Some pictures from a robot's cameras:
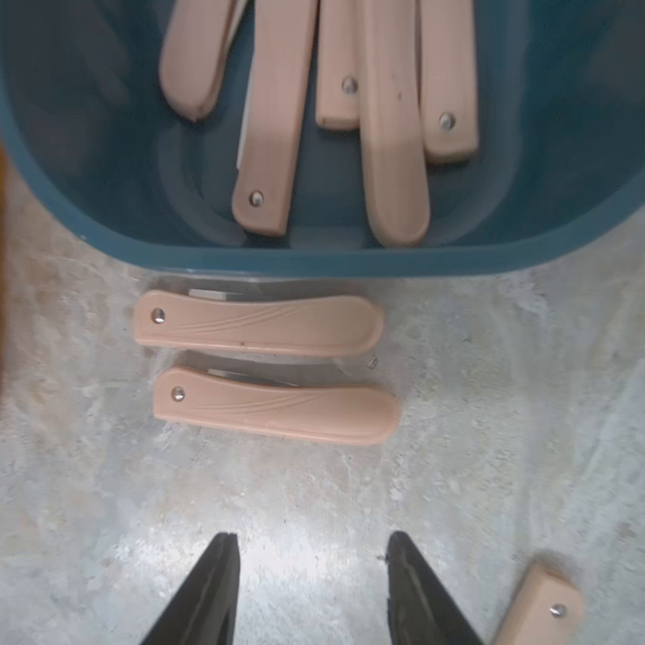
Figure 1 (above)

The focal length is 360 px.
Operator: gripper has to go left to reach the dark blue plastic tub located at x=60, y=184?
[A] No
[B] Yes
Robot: [B]
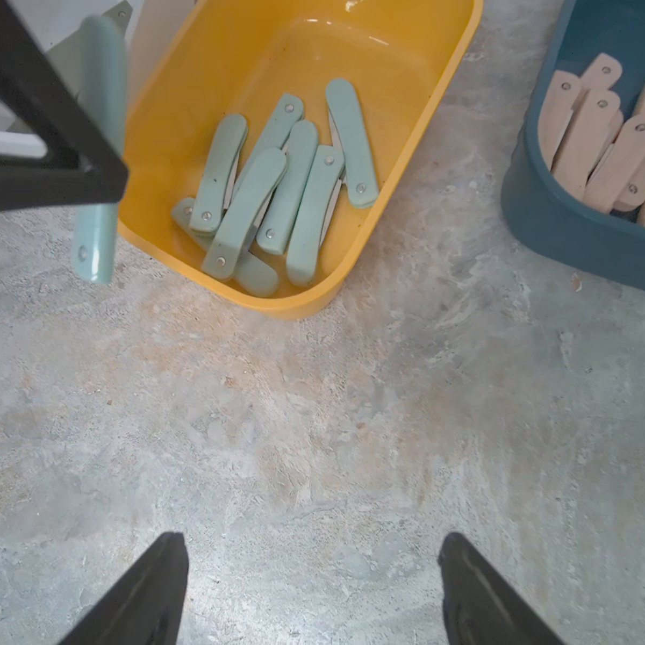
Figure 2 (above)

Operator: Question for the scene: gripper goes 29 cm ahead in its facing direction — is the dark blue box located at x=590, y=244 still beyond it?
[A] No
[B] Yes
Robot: [A]
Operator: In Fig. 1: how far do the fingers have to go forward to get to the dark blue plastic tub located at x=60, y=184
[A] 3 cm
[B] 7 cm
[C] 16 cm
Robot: [A]
